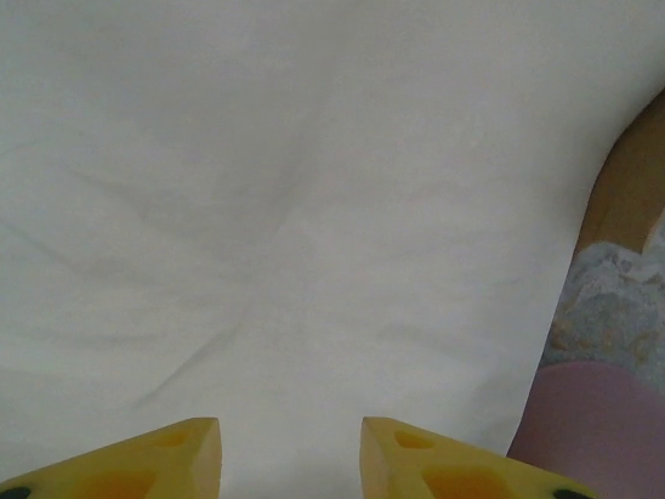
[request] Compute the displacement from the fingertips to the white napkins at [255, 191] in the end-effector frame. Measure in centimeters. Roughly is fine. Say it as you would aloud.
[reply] left by one centimetre, up by three centimetres, forward by six centimetres
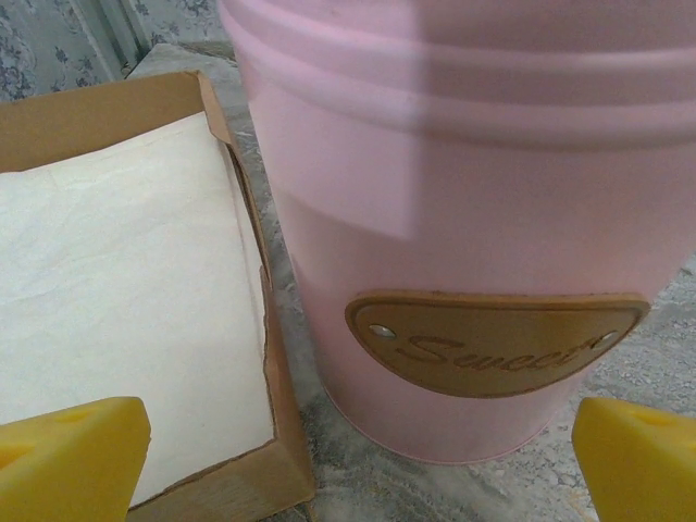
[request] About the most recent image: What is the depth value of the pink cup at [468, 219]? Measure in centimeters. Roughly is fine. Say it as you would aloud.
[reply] six centimetres
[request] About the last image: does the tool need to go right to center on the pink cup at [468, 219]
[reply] yes
